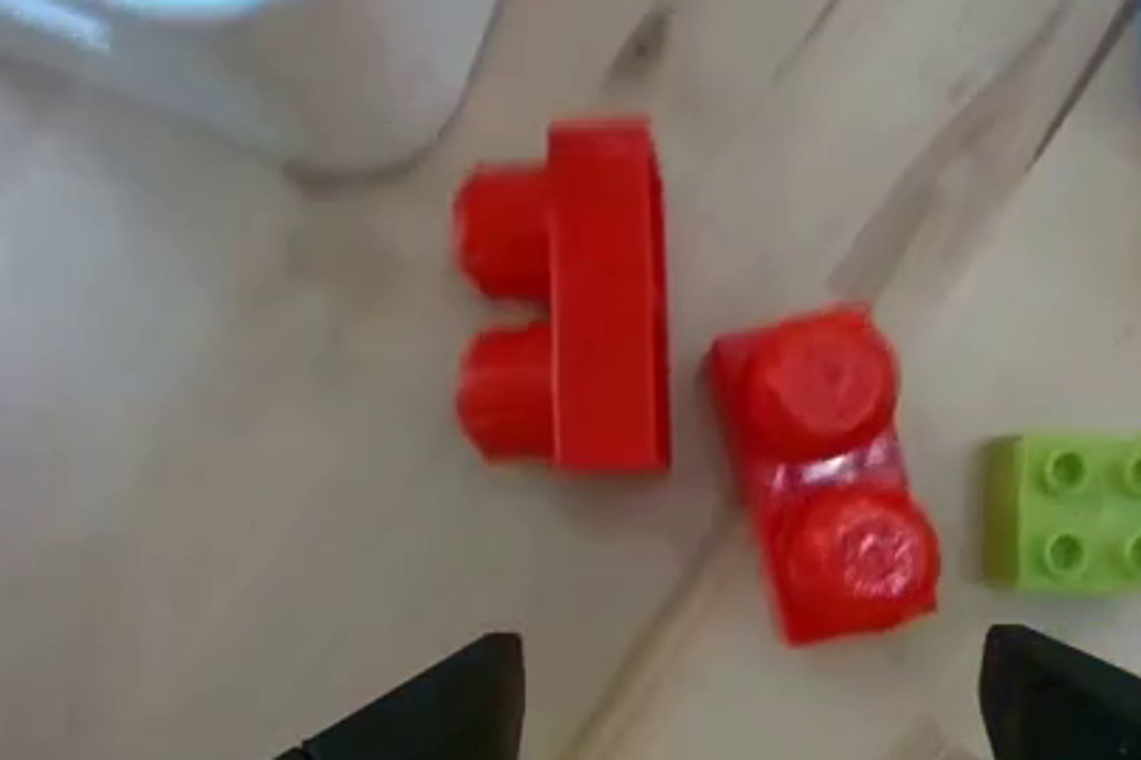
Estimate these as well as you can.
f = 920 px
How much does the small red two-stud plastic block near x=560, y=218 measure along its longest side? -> About 0.062 m
